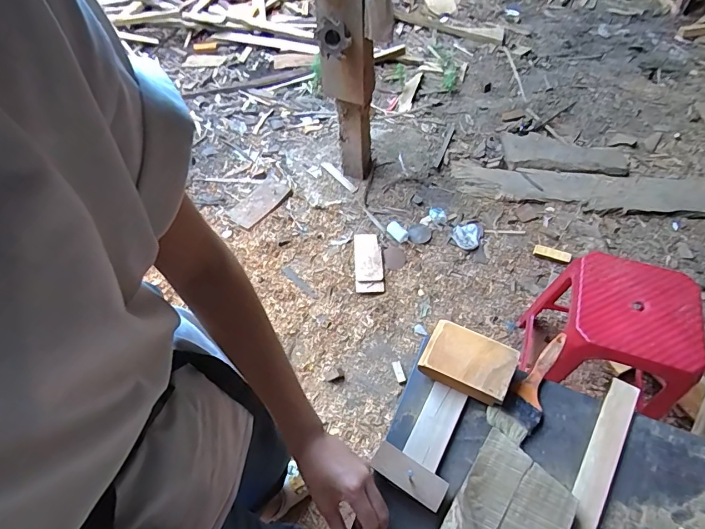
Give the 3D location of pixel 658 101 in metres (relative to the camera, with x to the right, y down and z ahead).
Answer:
(1.612, -0.857, 2.137)

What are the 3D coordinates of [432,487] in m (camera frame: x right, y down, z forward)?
(0.092, 0.254, 0.475)

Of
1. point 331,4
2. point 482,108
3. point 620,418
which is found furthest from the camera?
point 482,108

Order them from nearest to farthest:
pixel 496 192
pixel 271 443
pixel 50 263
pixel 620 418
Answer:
pixel 50 263 → pixel 620 418 → pixel 271 443 → pixel 496 192

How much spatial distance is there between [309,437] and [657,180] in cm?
199.1

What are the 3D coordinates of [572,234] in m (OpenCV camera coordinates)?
(0.868, -0.117, 1.613)

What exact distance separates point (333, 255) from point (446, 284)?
1.447 feet

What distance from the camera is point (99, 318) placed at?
238 millimetres

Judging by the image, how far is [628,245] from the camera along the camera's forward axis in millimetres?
1599

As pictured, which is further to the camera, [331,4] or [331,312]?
[331,312]

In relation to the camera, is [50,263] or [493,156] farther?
[493,156]

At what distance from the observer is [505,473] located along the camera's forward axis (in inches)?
18.37

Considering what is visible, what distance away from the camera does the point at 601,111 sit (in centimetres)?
211.1

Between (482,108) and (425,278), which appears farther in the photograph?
(482,108)

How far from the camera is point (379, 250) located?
1610mm

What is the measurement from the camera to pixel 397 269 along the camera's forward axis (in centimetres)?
155.6

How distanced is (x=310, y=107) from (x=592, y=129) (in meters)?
1.442

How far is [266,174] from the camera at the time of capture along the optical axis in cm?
193.2

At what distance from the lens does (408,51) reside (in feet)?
8.096

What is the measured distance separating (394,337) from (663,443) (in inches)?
37.29

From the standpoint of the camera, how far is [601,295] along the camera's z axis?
95.6 cm

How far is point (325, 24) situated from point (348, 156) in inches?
22.48

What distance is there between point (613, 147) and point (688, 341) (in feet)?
4.443
